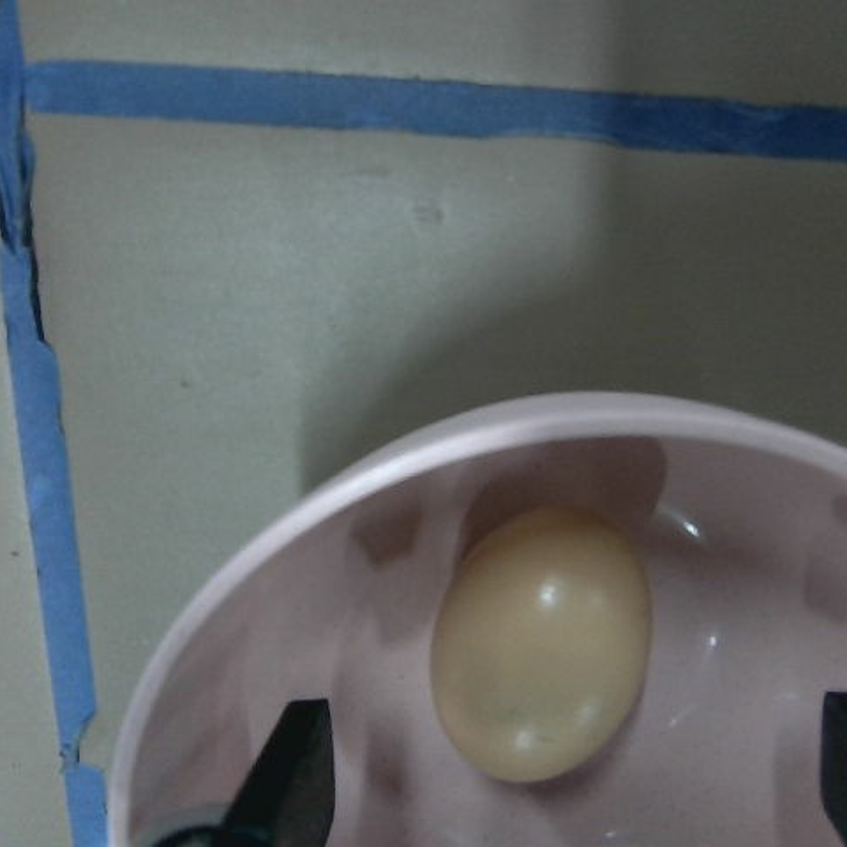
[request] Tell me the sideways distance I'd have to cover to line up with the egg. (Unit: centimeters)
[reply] 0.6 cm left
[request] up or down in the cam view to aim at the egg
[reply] up
